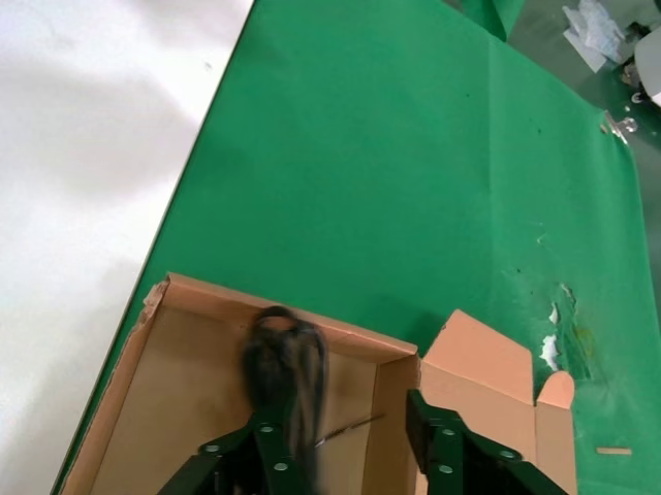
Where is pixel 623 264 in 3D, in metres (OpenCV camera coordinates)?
(0.379, 0.019, 0.522)

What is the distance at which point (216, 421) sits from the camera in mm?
261

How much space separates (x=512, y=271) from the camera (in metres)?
0.43

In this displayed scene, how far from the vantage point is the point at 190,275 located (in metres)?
0.28

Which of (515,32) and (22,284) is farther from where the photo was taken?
(515,32)

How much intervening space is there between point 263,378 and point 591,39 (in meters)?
2.99

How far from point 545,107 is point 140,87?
1.713 ft

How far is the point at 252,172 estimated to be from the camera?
1.086ft

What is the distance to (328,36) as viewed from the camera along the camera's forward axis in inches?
16.69

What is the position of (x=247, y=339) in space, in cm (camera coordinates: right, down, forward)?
(-6.0, 6.3, 28.5)

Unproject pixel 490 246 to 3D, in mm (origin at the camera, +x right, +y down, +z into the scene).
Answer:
(166, -3, 425)

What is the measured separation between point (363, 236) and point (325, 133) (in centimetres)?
10.5

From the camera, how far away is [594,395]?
1.384 ft

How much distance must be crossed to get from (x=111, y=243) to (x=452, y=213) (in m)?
0.31

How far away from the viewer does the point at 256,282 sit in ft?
0.99

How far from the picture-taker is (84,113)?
282 millimetres

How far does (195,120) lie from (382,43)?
0.25 meters

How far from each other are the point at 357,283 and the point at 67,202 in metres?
0.22

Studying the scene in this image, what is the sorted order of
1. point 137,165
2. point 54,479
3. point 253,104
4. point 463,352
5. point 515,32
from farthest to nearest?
point 515,32, point 253,104, point 463,352, point 137,165, point 54,479

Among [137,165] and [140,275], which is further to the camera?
[137,165]

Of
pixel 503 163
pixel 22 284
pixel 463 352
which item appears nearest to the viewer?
pixel 22 284

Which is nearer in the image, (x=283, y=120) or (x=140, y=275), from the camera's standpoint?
(x=140, y=275)

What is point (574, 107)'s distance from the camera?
0.60 m
